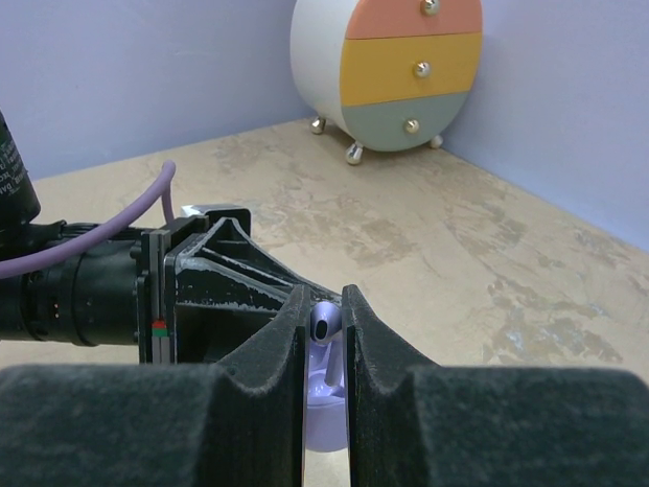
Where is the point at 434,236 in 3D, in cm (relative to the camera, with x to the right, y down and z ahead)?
(12.9, -0.8, 48.0)

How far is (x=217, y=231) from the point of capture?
227 millimetres

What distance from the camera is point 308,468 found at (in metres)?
0.070

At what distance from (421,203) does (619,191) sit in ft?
0.794

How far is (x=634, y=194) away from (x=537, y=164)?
5.06 inches

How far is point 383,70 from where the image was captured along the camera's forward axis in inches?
20.75

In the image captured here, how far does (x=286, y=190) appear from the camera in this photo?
1.812ft

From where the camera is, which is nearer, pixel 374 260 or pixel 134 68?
pixel 374 260

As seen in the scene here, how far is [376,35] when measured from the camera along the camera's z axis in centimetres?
50.1

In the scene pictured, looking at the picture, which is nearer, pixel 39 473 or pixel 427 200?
pixel 39 473

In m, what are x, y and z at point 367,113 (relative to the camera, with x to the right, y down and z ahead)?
(0.058, -0.175, 0.555)

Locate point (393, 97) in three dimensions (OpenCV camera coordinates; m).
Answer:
(0.093, -0.197, 0.556)

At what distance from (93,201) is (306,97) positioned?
345 mm

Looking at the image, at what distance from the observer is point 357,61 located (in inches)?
19.98

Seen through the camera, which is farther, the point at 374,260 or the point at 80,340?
the point at 374,260

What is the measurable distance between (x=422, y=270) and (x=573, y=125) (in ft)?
0.967

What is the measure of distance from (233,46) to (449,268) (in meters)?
0.486

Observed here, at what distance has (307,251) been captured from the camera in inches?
17.81

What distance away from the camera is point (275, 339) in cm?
9.3

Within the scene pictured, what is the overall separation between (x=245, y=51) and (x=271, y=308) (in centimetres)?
60.4

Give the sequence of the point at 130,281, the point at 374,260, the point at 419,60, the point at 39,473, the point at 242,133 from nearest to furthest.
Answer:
the point at 39,473, the point at 130,281, the point at 374,260, the point at 419,60, the point at 242,133

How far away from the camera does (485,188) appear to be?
1.882 ft

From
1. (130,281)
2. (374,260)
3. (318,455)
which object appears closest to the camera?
(130,281)
